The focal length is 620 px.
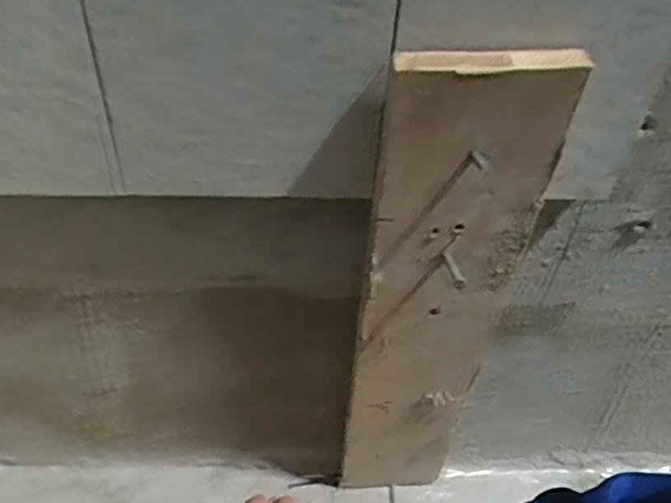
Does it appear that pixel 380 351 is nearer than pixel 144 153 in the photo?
No

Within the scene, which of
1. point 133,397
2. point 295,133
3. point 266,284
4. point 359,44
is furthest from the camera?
point 133,397

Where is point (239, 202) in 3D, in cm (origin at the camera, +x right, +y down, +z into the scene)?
(-5.9, -3.0, 38.5)

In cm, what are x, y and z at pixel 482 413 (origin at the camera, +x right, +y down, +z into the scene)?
(14.1, 15.6, 59.9)

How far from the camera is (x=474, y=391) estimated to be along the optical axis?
0.576 meters

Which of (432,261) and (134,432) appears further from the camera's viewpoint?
(134,432)

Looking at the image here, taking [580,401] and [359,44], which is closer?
[359,44]

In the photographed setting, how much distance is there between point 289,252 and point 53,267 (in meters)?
0.168

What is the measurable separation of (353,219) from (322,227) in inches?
0.89

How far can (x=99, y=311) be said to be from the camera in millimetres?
473

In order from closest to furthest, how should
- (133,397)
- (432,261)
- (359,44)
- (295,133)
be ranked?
(359,44), (295,133), (432,261), (133,397)

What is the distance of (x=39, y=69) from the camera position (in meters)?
0.311

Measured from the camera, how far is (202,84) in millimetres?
320

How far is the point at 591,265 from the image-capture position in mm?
463

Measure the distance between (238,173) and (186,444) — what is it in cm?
35.9

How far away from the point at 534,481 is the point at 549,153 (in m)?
0.441

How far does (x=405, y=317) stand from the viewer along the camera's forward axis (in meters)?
0.438

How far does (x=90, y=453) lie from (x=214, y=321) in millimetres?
245

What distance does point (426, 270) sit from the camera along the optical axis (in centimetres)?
40.0

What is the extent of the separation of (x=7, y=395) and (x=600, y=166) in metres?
0.506

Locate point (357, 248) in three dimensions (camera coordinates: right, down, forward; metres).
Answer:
(0.015, -0.002, 0.431)

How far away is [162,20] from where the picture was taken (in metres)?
0.297

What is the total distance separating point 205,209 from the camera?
0.396m
